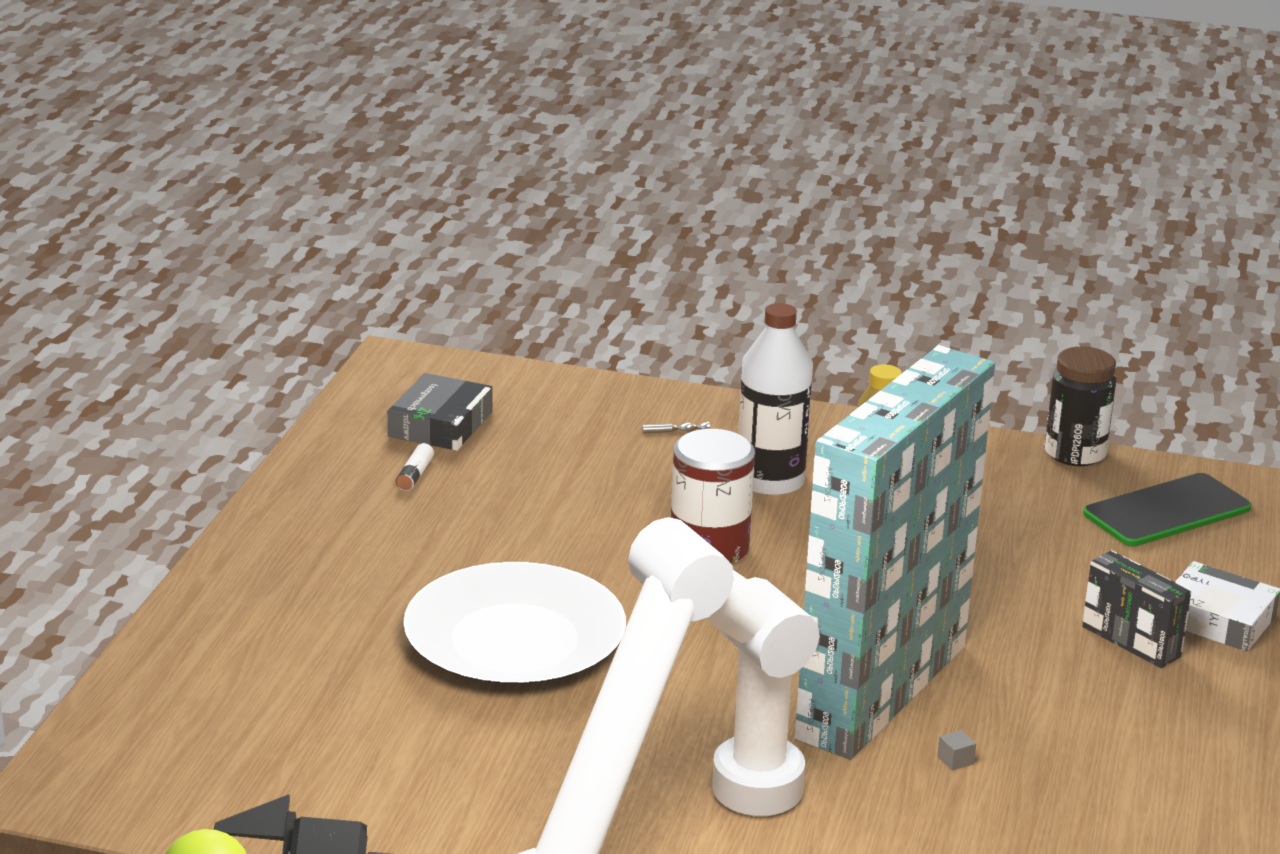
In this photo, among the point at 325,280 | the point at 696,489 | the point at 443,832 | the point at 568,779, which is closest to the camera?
the point at 568,779

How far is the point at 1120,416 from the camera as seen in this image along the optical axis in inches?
181.18

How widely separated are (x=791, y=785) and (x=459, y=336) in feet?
9.680

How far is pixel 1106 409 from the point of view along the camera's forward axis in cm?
244.2

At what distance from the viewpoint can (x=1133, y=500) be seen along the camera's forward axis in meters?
2.396

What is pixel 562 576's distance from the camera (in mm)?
2220

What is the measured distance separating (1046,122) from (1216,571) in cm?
382.2

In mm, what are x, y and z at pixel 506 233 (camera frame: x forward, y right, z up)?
(5262, -283, 411)

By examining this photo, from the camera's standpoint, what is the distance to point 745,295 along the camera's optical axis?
16.479 feet

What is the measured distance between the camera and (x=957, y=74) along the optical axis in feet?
20.402

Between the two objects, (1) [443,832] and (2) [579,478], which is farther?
(2) [579,478]

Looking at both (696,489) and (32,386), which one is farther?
(32,386)

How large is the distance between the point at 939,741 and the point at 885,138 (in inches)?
154.53

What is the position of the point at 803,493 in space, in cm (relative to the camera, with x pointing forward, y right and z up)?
(240.6, 15.9, -6.5)

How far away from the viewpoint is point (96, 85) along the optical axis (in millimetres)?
5971

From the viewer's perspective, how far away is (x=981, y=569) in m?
2.290

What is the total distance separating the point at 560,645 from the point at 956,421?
1.328ft

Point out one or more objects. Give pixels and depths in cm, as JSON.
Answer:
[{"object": "battery", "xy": [414, 467], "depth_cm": 239.3}, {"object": "can", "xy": [715, 489], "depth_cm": 223.3}]
